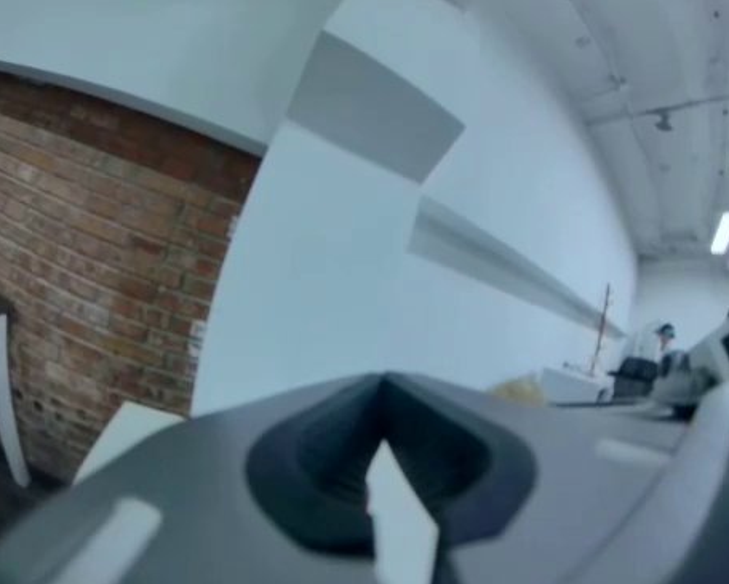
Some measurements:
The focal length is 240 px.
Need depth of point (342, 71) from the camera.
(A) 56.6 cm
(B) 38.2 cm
B
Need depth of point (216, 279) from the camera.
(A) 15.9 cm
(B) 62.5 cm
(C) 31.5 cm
B
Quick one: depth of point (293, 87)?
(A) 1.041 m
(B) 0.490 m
B
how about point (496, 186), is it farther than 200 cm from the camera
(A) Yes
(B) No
B
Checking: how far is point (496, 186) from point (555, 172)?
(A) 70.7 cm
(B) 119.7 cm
A
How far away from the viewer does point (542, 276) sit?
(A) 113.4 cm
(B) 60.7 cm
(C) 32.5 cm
A
